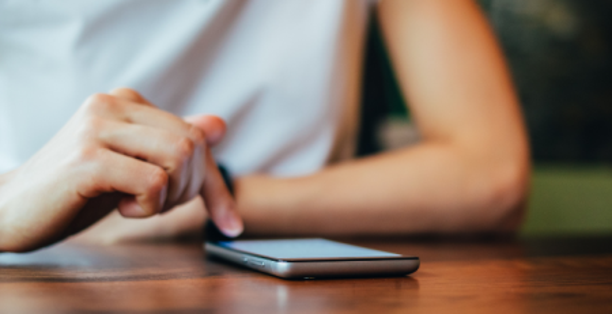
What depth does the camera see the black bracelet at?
roughly 55.1 cm
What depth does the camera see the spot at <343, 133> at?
roughly 75.9 cm
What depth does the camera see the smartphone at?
roughly 37.3 cm
